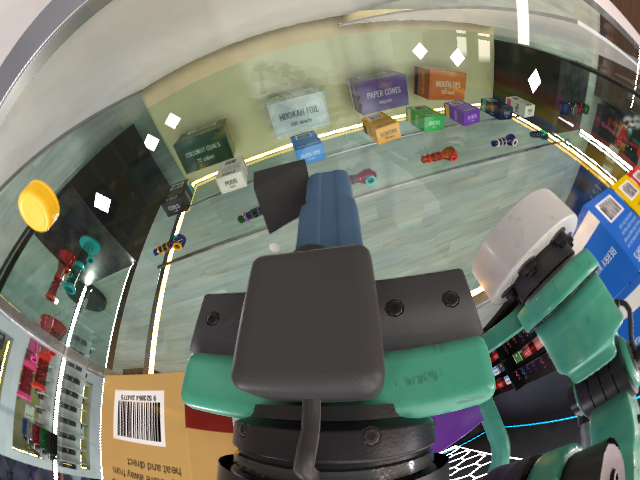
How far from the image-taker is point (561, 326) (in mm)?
134

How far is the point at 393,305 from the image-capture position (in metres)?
0.056

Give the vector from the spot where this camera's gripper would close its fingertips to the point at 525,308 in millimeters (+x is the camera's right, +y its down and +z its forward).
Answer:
(194, 95, 49)

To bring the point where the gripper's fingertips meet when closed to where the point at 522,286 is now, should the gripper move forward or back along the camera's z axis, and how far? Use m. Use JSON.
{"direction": "forward", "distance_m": 0.064}

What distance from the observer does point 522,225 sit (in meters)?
0.173

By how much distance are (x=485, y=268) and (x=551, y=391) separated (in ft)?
21.037

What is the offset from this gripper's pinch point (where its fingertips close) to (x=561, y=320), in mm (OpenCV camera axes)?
(211, 100, 11)

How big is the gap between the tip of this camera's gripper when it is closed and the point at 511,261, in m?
0.186

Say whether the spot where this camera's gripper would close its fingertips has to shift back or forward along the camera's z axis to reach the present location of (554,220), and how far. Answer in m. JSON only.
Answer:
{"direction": "forward", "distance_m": 0.027}

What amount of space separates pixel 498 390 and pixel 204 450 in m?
8.540

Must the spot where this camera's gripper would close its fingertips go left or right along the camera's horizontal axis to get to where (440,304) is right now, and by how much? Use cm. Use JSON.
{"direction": "right", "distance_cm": 2.4}

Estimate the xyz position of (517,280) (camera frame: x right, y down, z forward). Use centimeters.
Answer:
(20.6, 4.2, 19.6)

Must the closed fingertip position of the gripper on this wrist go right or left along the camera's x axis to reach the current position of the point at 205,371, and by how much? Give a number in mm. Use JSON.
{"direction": "left", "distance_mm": 34}

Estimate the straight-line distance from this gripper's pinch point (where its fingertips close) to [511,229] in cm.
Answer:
18.4

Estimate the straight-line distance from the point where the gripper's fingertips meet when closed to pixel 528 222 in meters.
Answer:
0.192

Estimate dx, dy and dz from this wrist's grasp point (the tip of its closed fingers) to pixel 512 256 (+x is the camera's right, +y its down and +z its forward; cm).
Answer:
(17.2, 4.3, 5.3)

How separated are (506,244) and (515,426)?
8.723 meters

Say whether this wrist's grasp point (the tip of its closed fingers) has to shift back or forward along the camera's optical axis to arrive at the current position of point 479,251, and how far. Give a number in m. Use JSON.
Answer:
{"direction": "forward", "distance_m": 0.094}

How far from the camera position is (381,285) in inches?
2.38

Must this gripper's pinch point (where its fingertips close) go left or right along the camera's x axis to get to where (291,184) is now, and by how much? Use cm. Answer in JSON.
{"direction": "left", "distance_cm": 1.9}
